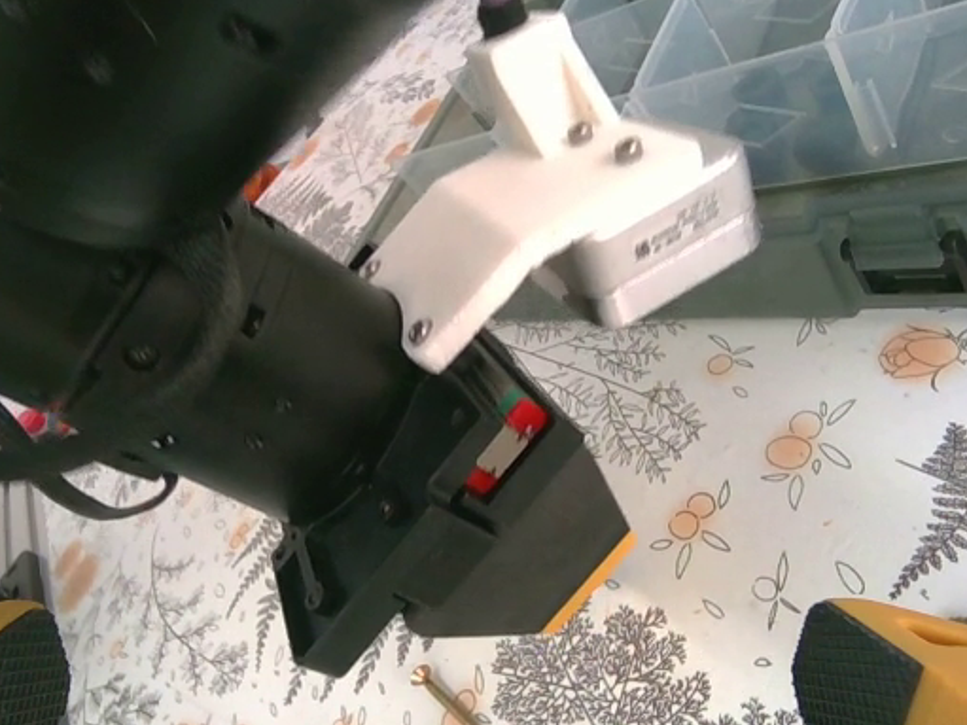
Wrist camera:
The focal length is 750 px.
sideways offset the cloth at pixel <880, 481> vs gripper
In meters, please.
right by 0.119
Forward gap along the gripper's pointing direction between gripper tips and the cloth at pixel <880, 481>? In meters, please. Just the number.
0.093
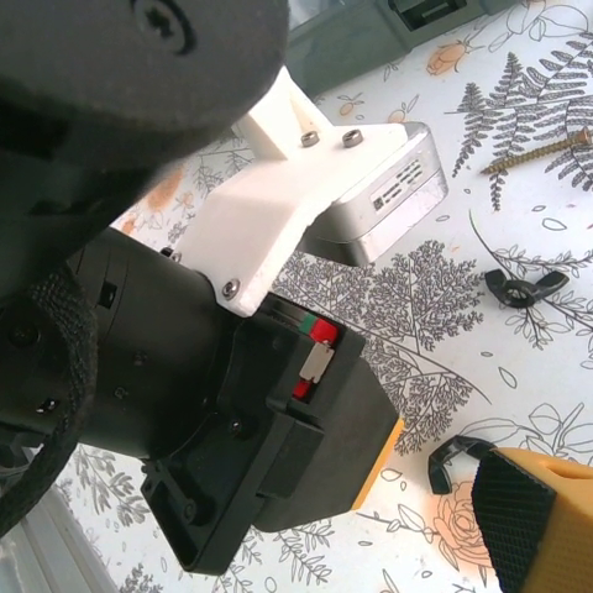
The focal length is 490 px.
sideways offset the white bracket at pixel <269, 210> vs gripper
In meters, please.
right by 0.009
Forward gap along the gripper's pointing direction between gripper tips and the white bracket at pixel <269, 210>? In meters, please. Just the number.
0.061
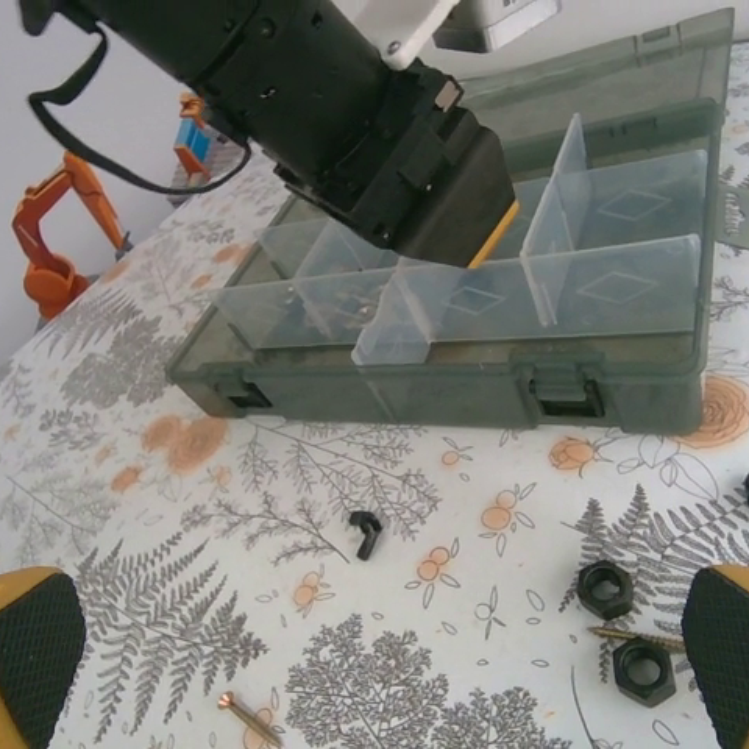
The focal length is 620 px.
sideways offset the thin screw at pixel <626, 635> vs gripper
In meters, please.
right by 0.085
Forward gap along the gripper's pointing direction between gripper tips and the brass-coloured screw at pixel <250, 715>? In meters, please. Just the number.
0.095
